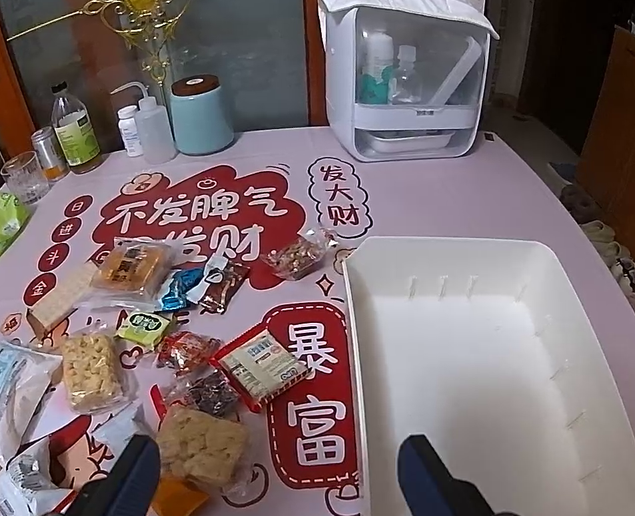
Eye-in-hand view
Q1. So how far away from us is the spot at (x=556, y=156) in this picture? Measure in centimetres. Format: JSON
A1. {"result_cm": 245.3}

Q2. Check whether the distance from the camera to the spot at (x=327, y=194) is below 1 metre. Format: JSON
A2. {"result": true}

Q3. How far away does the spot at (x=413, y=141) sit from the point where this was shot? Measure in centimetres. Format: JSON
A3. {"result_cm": 68.5}

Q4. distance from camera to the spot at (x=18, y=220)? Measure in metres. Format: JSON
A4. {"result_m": 0.593}

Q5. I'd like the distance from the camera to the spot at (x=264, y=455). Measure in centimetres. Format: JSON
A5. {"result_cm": 33.3}

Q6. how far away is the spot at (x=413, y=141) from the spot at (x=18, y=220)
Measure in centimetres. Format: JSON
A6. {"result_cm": 71.5}

